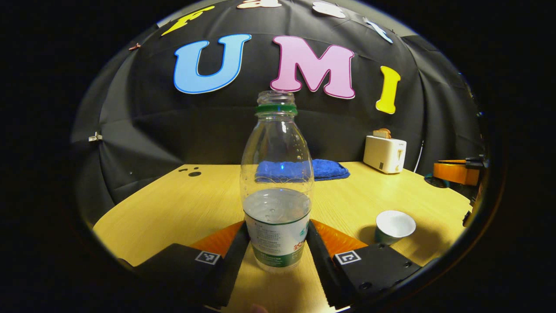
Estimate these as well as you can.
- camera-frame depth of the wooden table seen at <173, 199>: 29.7 cm
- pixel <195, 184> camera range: 40.9 cm
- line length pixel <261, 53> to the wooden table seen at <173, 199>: 60.9 cm
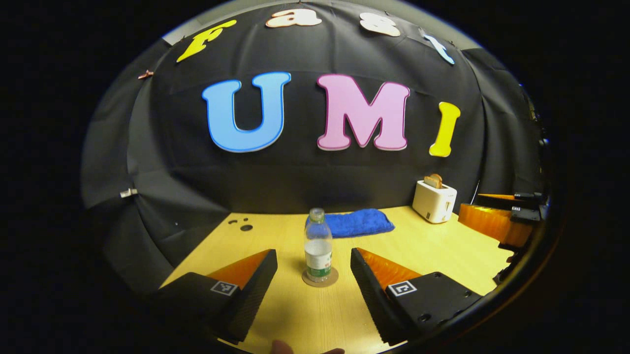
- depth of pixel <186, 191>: 53.7 cm
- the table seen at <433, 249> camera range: 38.5 cm
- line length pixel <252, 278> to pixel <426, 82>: 83.0 cm
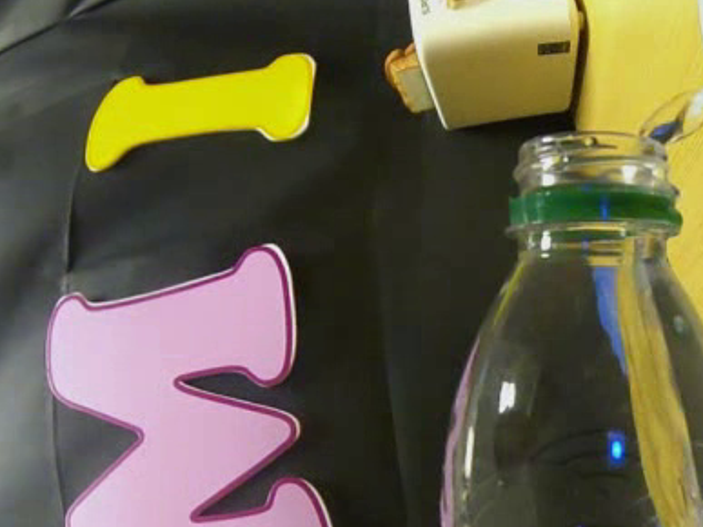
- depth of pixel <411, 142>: 65.8 cm
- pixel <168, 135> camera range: 71.4 cm
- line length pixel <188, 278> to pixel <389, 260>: 21.7 cm
